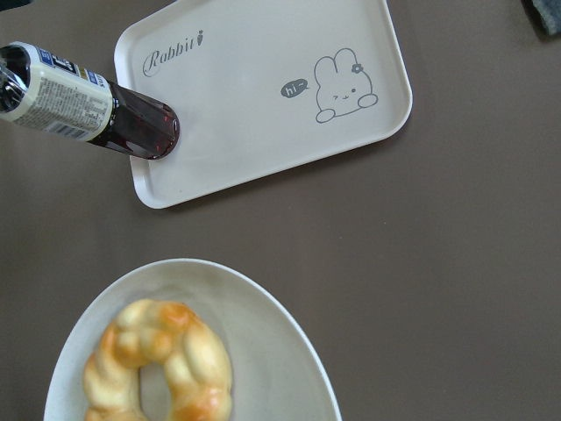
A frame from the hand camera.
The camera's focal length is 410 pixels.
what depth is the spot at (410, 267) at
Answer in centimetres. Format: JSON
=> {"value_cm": 34.9}
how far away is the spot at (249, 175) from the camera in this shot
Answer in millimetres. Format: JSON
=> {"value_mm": 409}
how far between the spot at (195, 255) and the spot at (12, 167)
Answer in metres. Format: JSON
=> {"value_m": 0.315}
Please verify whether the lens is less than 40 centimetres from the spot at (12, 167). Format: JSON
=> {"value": false}
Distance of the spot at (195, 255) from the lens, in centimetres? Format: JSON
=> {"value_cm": 43.2}
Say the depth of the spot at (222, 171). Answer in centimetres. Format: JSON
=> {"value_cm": 42.3}
